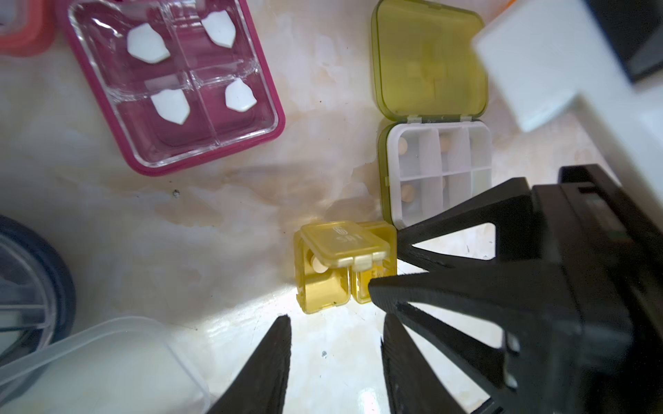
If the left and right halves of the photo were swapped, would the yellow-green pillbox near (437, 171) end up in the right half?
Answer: No.
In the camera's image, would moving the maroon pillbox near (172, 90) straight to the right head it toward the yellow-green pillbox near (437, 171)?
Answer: Yes.
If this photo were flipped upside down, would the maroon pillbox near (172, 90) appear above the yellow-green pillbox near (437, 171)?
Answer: No.
